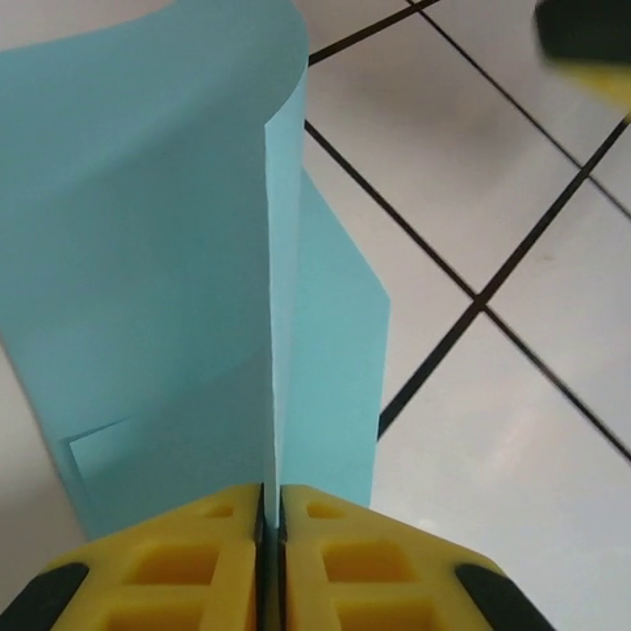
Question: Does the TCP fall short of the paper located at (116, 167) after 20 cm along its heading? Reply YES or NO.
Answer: NO

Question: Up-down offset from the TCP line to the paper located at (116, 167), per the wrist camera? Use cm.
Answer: 4.7 cm up

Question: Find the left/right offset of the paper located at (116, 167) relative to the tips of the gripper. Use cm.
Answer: 4.1 cm left

